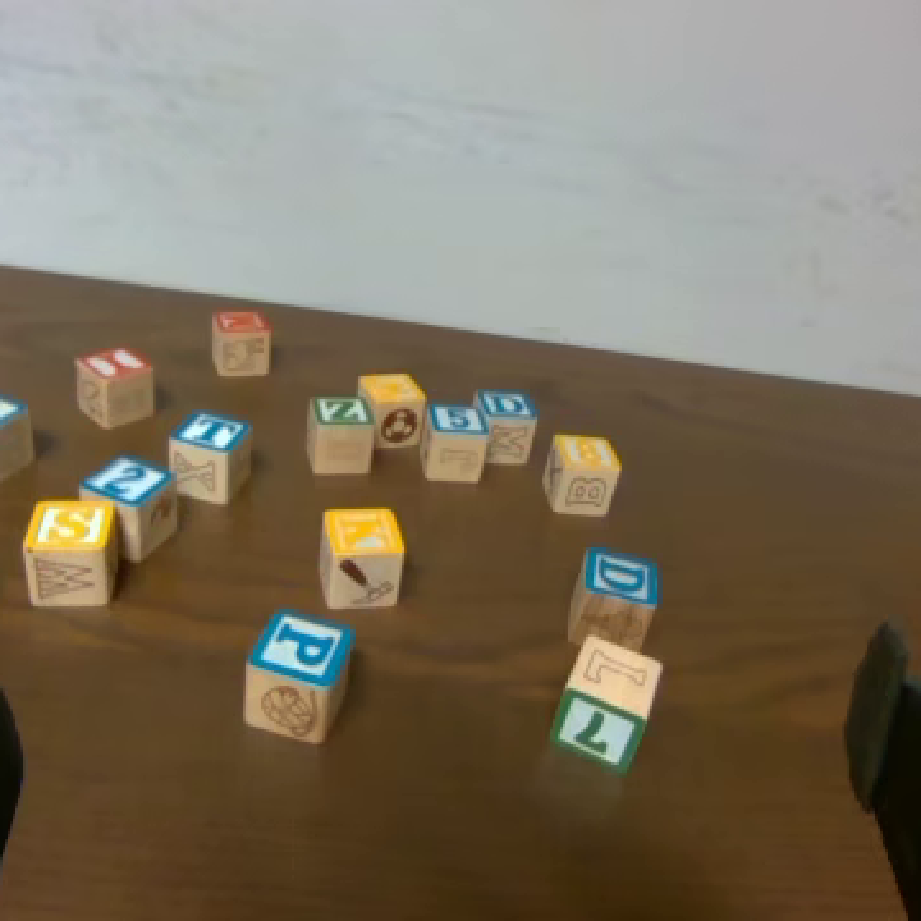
**Question:** Do I correct left or right to get aligned with the yellow block at pixel [362, 528]?
**Answer:** left

**Question:** Could you work out how far sideways the hand has to go to line up with the cube at pixel [298, 663], in m?
**Answer:** left 0.05 m

**Question:** how far forward must the claw go to be level with the yellow block at pixel [362, 528]
(in m)
**Answer:** 0.23 m

